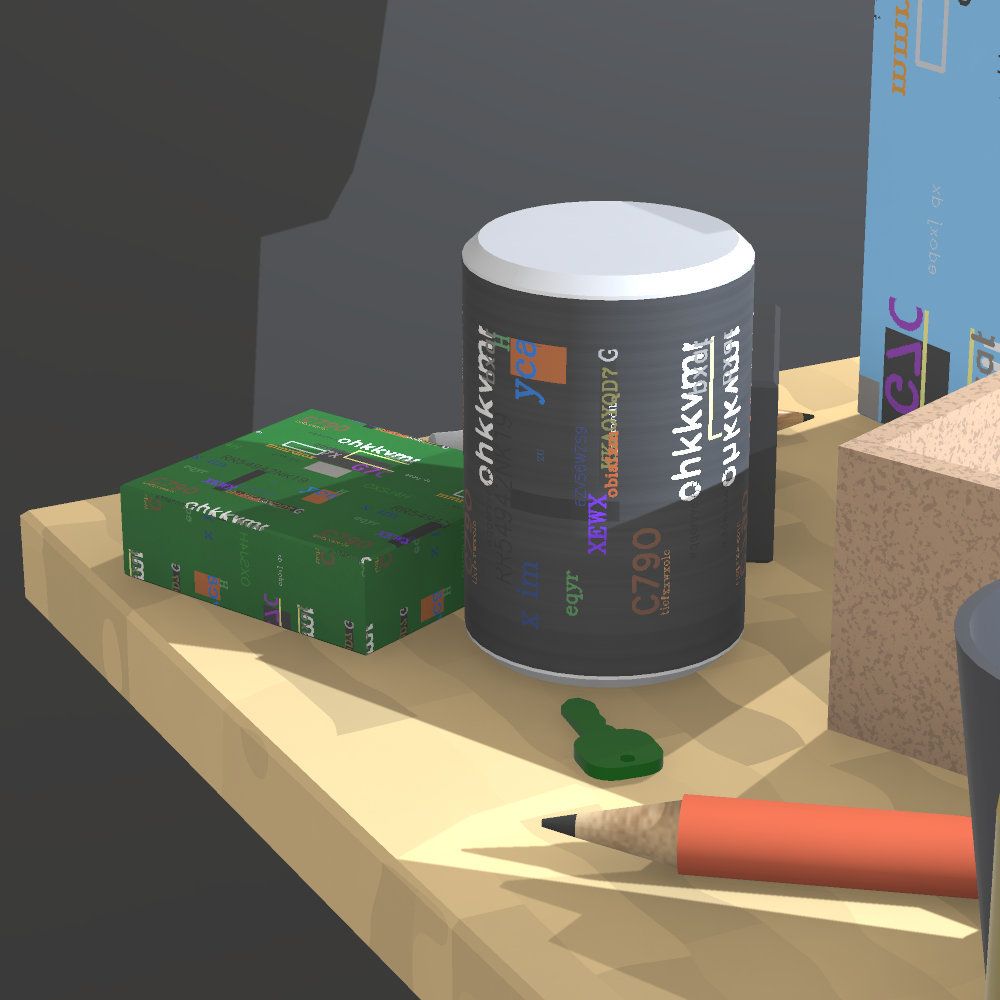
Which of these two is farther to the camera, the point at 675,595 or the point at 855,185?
the point at 855,185

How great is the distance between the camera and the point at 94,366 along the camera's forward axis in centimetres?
118.8

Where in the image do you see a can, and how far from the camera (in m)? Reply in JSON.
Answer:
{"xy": [606, 440], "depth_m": 0.751}

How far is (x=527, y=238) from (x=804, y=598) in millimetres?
136

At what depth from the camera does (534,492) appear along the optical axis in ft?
2.498

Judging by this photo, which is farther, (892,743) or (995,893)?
(892,743)

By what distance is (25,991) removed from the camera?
1266 millimetres

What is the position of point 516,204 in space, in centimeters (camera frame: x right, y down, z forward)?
(0.7, -12.2, 125.5)

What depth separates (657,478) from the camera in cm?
75.7

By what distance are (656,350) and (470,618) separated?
97mm

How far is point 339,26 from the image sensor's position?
1.191 metres

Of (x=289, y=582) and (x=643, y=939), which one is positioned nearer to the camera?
(x=643, y=939)

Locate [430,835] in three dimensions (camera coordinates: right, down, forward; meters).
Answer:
(-0.016, 0.078, 0.705)

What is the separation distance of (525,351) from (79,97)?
447mm

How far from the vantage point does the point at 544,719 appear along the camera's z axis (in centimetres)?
76.3

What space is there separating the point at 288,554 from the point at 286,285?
0.425 meters

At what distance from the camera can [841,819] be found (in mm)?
674

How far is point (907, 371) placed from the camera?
94.5cm
